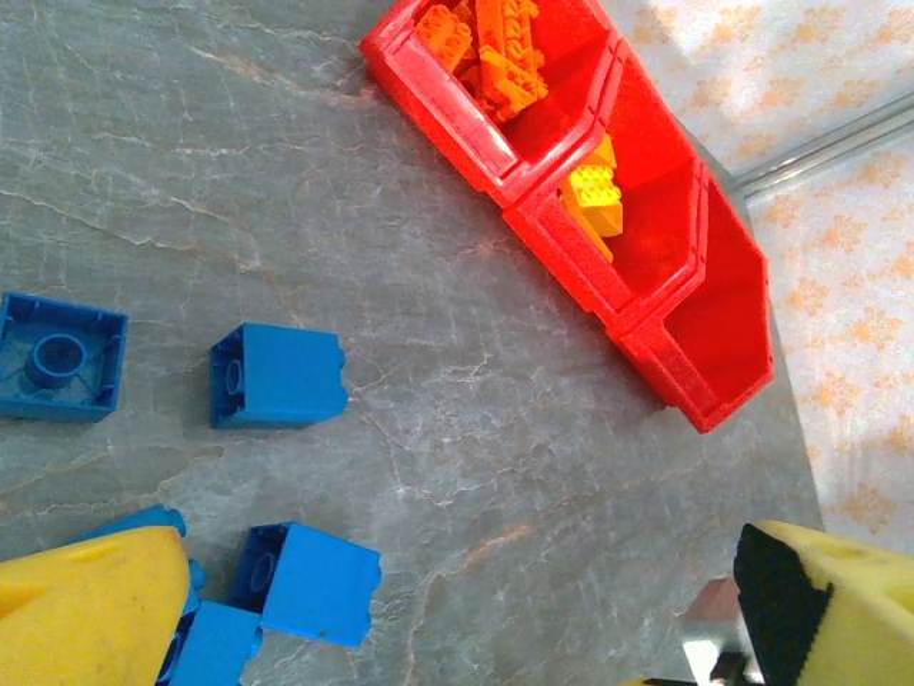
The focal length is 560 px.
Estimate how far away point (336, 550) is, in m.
0.194
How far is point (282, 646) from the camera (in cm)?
20.2
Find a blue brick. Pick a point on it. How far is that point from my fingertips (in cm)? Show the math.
Where the fingertips would meet: pixel (457, 552), depth ≈ 9.4 cm
Blue brick: pixel (62, 349), depth ≈ 16.7 cm
Forward = object depth - fingertip depth = 16.7 - 9.4 = 7.3 cm
Right of the fingertips ≈ -11.8 cm
Down from the fingertips ≈ -3.3 cm
Distance = √(forward² + right² + down²) = √(7.3² + (-11.8)² + (-3.3)²) = 14.3 cm
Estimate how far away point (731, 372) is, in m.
0.439
